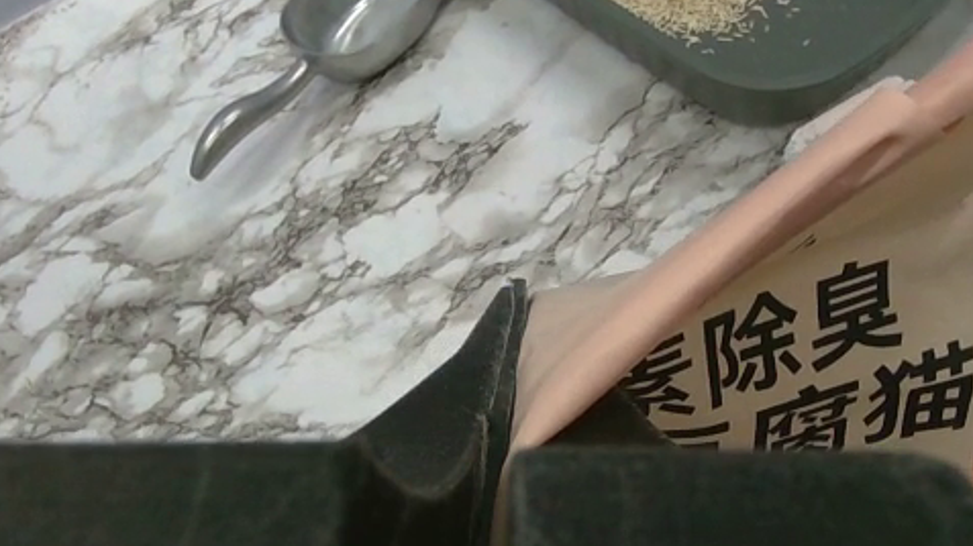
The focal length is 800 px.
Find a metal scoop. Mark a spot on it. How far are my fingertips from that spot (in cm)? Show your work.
Where the fingertips would meet: pixel (530, 312), depth ≈ 14.9 cm
Metal scoop: pixel (357, 17), depth ≈ 53.4 cm
Forward = object depth − fingertip depth = 53.4 − 14.9 = 38.5 cm
Right of the fingertips ≈ -13.2 cm
Down from the fingertips ≈ -14.9 cm
Straight-line distance = √(forward² + right² + down²) = √(38.5² + (-13.2)² + (-14.9)²) = 43.3 cm
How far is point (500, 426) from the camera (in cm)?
8.7
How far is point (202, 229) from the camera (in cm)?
47.5
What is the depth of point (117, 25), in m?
0.575
